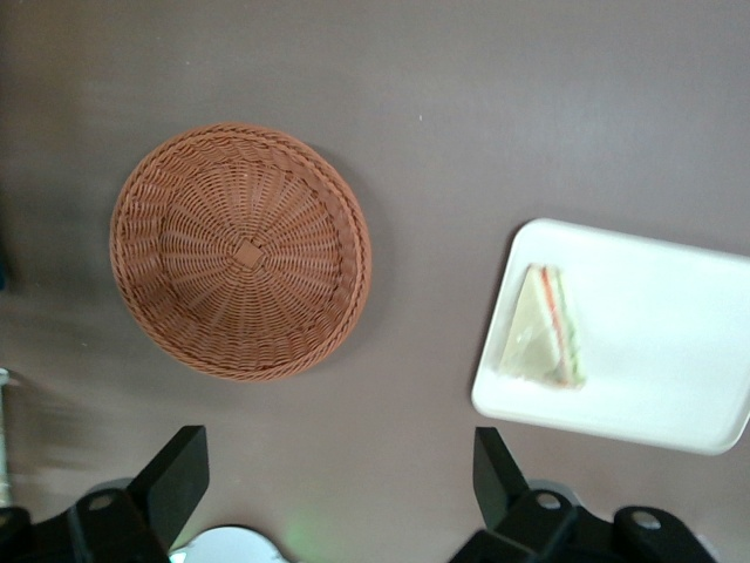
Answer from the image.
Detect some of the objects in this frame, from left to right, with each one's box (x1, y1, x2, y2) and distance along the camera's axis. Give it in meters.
- brown wicker basket: [110, 123, 371, 381], 0.543 m
- white rectangular tray: [472, 219, 750, 455], 0.579 m
- sandwich wedge: [499, 264, 585, 387], 0.537 m

